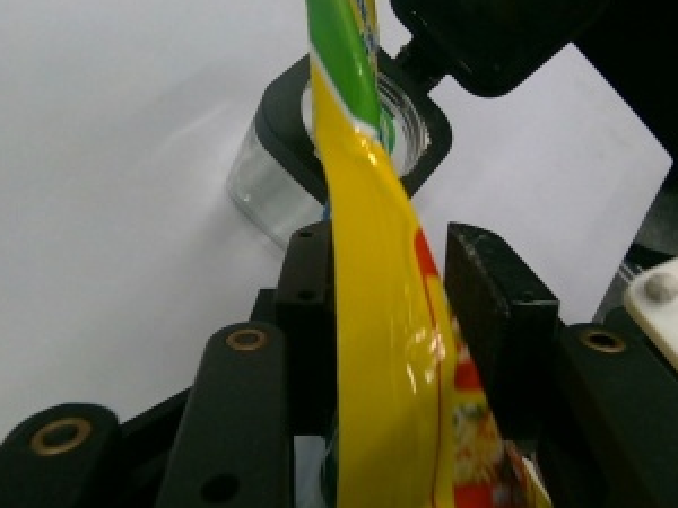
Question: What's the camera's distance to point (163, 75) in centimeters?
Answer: about 26.7 cm

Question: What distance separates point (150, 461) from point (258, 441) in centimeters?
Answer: about 2.2 cm

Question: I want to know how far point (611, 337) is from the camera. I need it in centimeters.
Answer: about 7.5 cm

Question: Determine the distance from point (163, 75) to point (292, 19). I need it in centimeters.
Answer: about 9.5 cm

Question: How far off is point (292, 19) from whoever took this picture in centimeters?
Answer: about 31.1 cm

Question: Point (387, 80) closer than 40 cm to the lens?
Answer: yes

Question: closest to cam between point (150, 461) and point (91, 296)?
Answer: point (150, 461)

